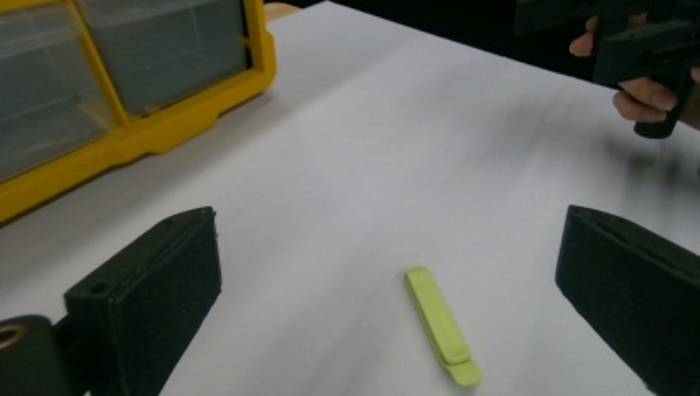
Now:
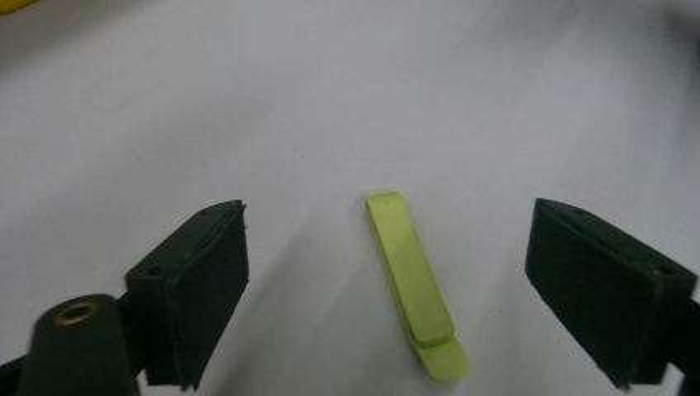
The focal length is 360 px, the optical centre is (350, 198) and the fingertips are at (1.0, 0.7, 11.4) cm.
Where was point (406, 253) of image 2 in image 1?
[435, 305]
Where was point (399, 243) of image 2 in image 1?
[429, 299]
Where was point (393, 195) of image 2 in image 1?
[423, 269]
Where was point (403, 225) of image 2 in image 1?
[431, 287]
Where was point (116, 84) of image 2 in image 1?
[234, 198]
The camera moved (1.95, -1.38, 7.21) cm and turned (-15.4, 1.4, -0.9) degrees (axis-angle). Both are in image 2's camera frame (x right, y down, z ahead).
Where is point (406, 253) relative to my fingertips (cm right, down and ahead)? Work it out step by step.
Match in image 1: (435, 305)
Lens distortion: small
Without the rotation = (435, 305) rotated by (15.4, -1.4, 0.9) degrees = (422, 206)
Shift in y = 206 - 253 = -47 px
Pixels from centre = 206 - 198 = 8 px
Depth = (focal length × move down - pixels from centre × move ahead) / shift = (360 × (-1.38) - 8 × 7.21) / (-47) = (-496.8 - 57.68) / (-47) = -554.48 / (-47) = 11.8 cm
Right of the camera = (x - centre x) × depth / focal length = (406 - 350) × 11.8 / 360 = 1.8 cm
Down from the camera = (y - centre y) × depth / focal length = (253 - 198) × 11.8 / 360 = 1.8 cm
From the fingertips = (right, down, depth) - fingertips = (1.8, 1.8, 11.8) - (1.0, 0.7, 11.4) = (0.8, 1.1, 0.4) cm
Between the fingers? maybe
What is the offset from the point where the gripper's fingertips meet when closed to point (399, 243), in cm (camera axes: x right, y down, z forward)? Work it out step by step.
Match in image 1: (429, 299)
Lens distortion: small
Without the rotation = (429, 299) rotated by (15.4, -1.4, 0.9) degrees = (416, 201)
Shift in y = 201 - 243 = -42 px
Pixels from centre = 201 - 198 = 3 px
Depth = (focal length × move down - pixels from centre × move ahead) / shift = (360 × (-1.38) - 3 × 7.21) / (-42) = (-496.8 - 21.63) / (-42) = -518.43 / (-42) = 12.3 cm
Right of the camera = (x - centre x) × depth / focal length = (399 - 350) × 12.3 / 360 = 1.7 cm
Down from the camera = (y - centre y) × depth / focal length = (243 - 198) × 12.3 / 360 = 1.5 cm
From the fingertips = (right, down, depth) - fingertips = (1.7, 1.5, 12.3) - (1.0, 0.7, 11.4) = (0.7, 0.8, 0.9) cm
Between the fingers? maybe
